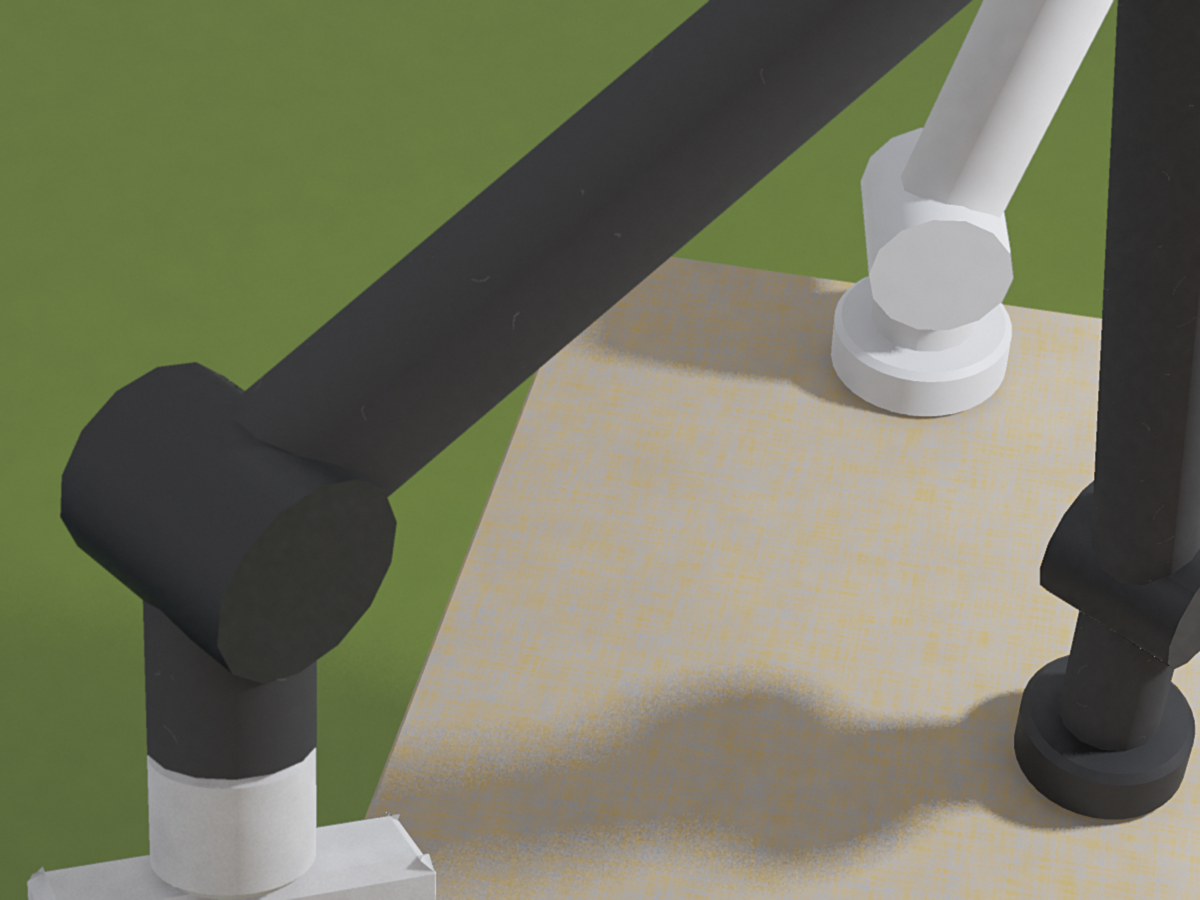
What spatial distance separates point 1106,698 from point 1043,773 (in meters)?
0.058

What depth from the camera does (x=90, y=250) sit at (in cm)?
255.4

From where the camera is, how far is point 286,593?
61.2 centimetres

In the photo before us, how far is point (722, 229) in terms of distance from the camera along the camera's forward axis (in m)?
2.582

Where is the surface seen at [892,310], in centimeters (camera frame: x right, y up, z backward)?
(16.7, 7.9, -126.0)

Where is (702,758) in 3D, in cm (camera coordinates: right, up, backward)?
(5.2, -15.7, -112.3)

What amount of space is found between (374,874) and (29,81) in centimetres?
230.9

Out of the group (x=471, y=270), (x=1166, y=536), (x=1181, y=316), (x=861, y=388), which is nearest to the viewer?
(x=471, y=270)

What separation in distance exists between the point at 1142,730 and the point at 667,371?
0.390 metres

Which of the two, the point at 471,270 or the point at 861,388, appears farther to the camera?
the point at 861,388

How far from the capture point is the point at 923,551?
4.031 feet

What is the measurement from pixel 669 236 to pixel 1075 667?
51.1cm

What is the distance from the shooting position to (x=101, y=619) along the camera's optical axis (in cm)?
214.0

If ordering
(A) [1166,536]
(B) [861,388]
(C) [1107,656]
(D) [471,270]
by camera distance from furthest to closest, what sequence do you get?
(B) [861,388]
(C) [1107,656]
(A) [1166,536]
(D) [471,270]

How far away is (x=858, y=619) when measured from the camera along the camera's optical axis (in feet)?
3.911

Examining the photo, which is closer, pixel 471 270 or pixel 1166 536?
pixel 471 270

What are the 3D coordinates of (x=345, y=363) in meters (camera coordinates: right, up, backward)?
(-0.071, 0.024, -0.615)

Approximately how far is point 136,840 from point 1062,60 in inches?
45.73

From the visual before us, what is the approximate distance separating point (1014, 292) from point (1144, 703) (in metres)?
1.483

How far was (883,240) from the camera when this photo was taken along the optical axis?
1.232m

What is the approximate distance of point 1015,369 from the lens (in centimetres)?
133.9

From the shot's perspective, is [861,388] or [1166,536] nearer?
[1166,536]

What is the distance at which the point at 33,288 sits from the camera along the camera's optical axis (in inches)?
98.60
